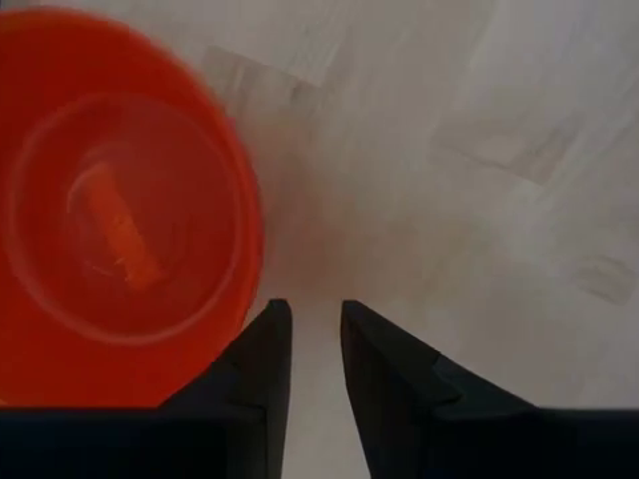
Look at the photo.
> How far away does pixel (282, 205) sit from the point where this was shot? (in inches) Reply in plain English.
Pixel (282, 205) has a depth from the camera of 6.3 inches.
> what is distance of the small red bowl near (52, 200) to the camera
(in inches) Reply in plain English.
The camera sees the small red bowl near (52, 200) at a depth of 6.1 inches.
> What depth does the camera see pixel (220, 64) at? (in inches) Reply in plain English.
Along the camera's viewing axis, pixel (220, 64) is 6.1 inches out.
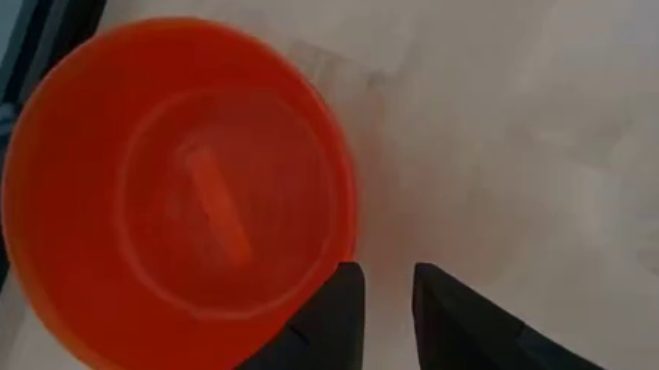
> How far away does the small red bowl near (180, 195) sit from the point where this was shot? (in inches) Reply in plain English.
The small red bowl near (180, 195) has a depth from the camera of 8.0 inches.
> what is distance of pixel (464, 165) to the camera
(in inches) Reply in plain English.
The camera sees pixel (464, 165) at a depth of 7.4 inches.
> What depth does the camera see pixel (470, 210) at? (in inches) Reply in plain English.
Along the camera's viewing axis, pixel (470, 210) is 7.4 inches out.
